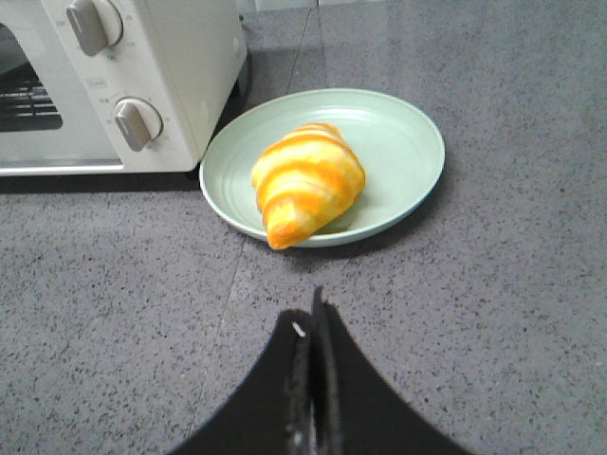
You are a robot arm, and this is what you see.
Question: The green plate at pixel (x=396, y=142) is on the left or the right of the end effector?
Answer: right

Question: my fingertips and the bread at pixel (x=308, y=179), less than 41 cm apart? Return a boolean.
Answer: true

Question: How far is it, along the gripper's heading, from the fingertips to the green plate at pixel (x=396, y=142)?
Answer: approx. 12.0 in

